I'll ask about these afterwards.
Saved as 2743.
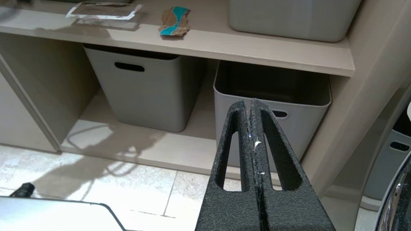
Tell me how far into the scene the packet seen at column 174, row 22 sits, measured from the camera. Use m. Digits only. 0.564
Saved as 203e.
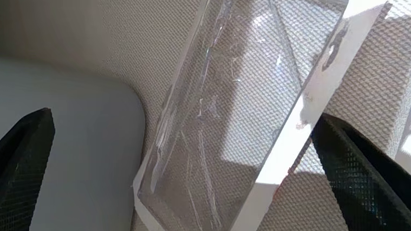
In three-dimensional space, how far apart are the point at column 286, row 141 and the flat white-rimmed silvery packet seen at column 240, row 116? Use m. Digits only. 0.038
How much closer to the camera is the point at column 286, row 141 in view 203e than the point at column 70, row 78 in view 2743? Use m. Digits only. 0.685
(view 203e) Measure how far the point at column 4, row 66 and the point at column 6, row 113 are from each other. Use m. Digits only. 0.026
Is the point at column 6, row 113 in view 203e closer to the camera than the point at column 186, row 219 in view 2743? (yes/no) Yes
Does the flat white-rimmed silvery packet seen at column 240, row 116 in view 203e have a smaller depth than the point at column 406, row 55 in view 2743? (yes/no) Yes
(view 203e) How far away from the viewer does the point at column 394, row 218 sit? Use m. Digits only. 0.085
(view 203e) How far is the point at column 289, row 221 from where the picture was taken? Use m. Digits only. 0.181
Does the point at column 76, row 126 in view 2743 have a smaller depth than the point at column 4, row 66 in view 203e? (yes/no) No
